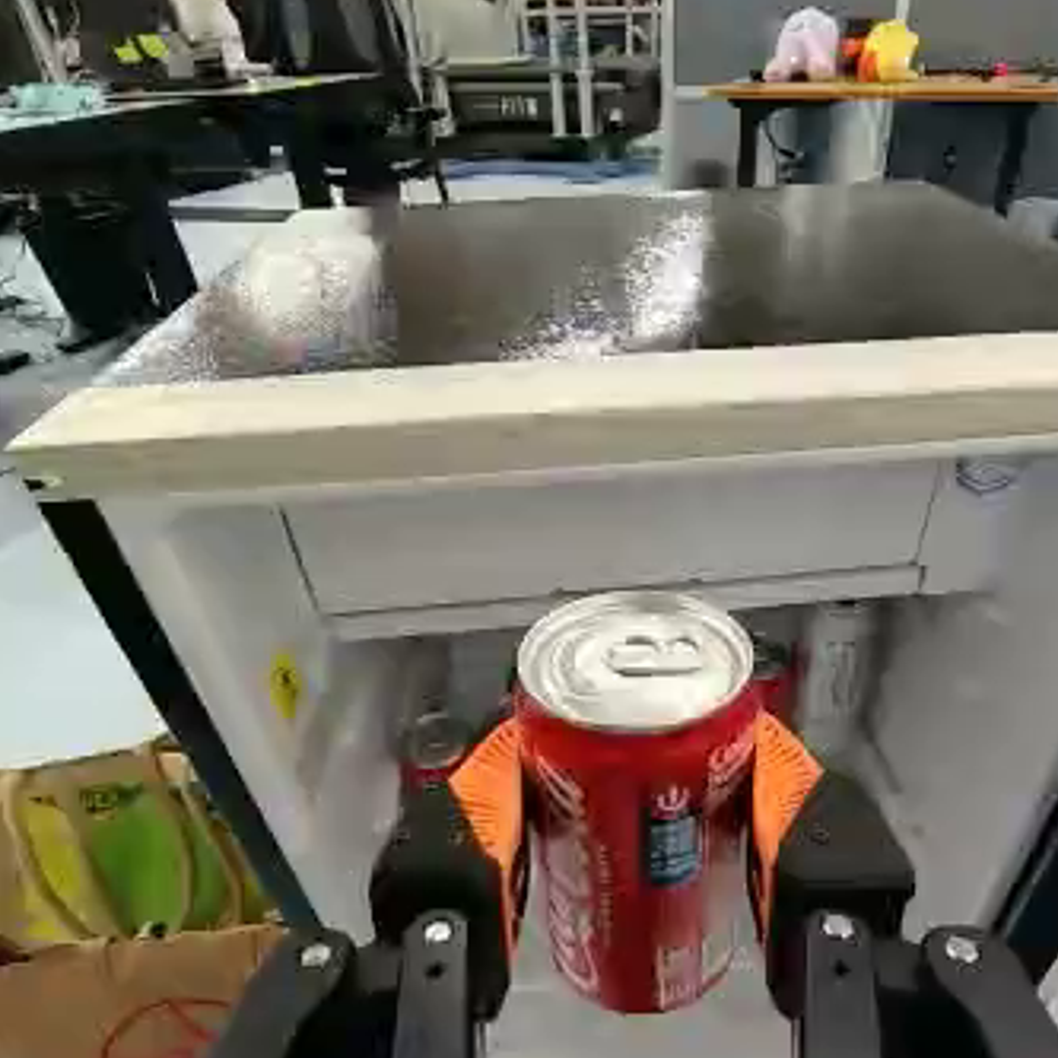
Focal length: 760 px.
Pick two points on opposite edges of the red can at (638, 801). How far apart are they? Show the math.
Actual span ≈ 11.4 cm
Opposite edges: (638, 592), (638, 1011)
Apparent span = 1011 - 592 = 419 px
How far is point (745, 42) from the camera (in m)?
2.704
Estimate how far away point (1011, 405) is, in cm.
27.1
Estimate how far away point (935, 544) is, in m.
0.419
